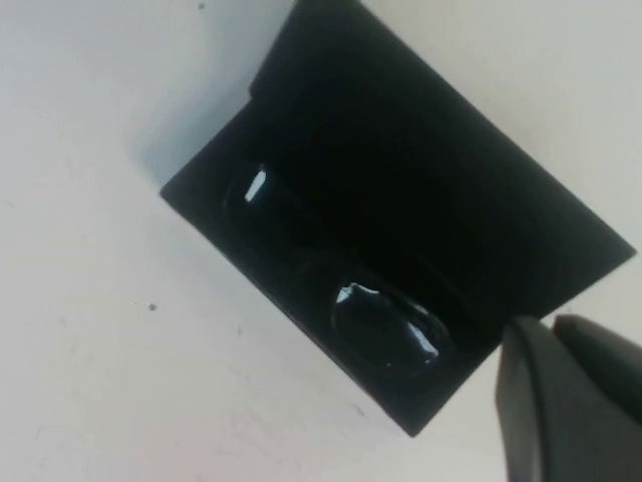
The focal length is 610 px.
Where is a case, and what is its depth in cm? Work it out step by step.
Position in the image: (521, 211)
Endpoints: (293, 320), (479, 113)
Size in pixels = sqrt((479 - 293)^2 + (320 - 113)^2) = 278 px
Physical size ≈ 12.6 cm
Depth = focal length * physical size / size in pixels = 610 * 12.6 / 278 = 27.6 cm
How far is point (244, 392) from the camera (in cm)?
31.6
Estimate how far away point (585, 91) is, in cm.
32.2
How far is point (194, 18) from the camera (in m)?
0.337
